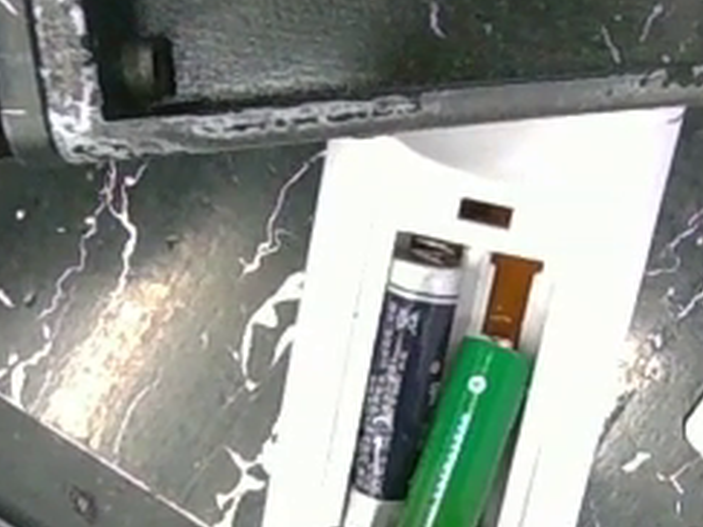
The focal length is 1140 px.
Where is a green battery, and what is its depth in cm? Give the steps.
Location: (490, 380)
Endpoints: (410, 483), (484, 510)
Span in pixels = √((484 − 410)² + (510 − 483)²) = 79 px
Actual span ≈ 1.1 cm
Depth = focal length × actual span ÷ span in pixels = 1140 × 1.1 ÷ 79 = 15.9 cm
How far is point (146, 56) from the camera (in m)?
0.119
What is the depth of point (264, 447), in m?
0.351
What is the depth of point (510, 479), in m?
0.155
